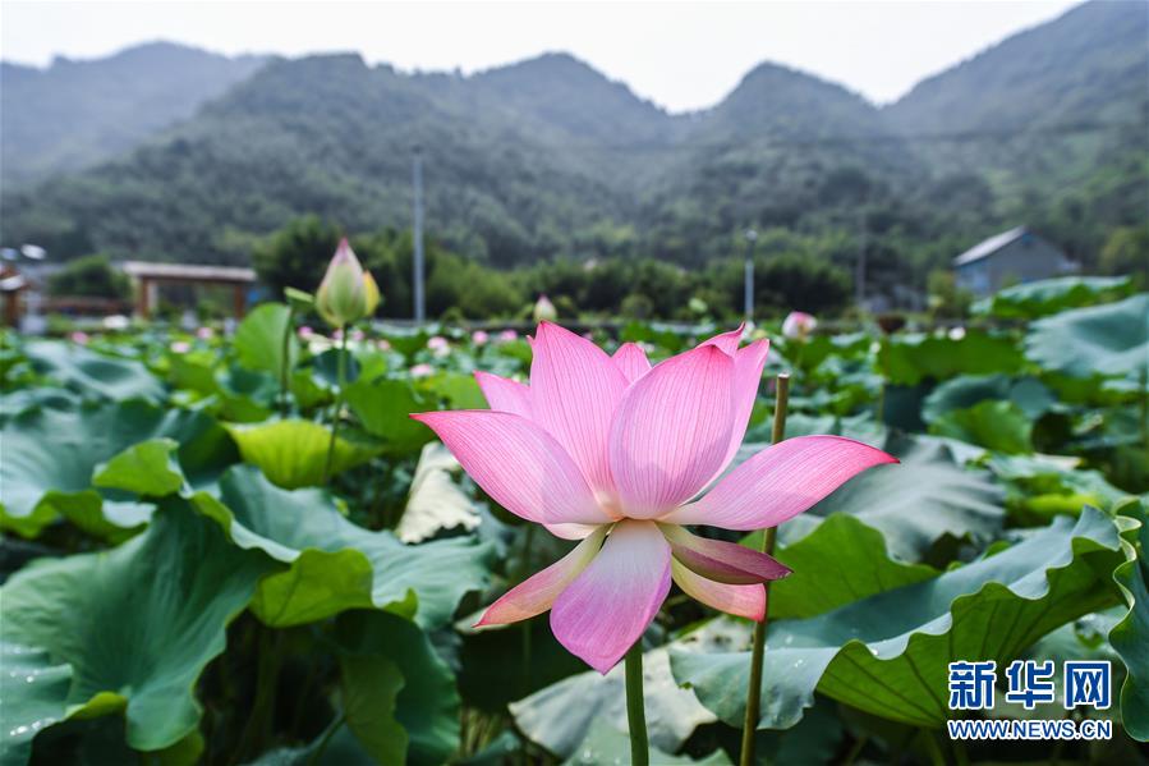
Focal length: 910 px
Does the green flower stem at pixel (338, 400) or the spot at pixel (557, 476) sit farther from the camera? Reply in plain English. Answer: The green flower stem at pixel (338, 400) is farther.
Looking at this photo, what's the depth of the spot at pixel (137, 468), in cm? Reply in plain English. Answer: Depth: 112.3 cm.
How far from the camera would you say the spot at pixel (485, 462) is, in cm? Reply in plain English. Answer: The spot at pixel (485, 462) sits about 95.4 cm away.
How far back from the lens is the spot at pixel (810, 457), in cm? Reply in plain English. Answer: 95.1 cm, roughly.
Give me the direct distance from the green flower stem at pixel (338, 400) to the spot at pixel (485, 462). Use cm. Reply in plain English. Answer: Estimated: 28.7 cm.
Tell me the distance between the spot at pixel (810, 457) and the spot at pixel (557, 476). Use cm. Reply in plain English. Answer: Around 26.4 cm, point to point.
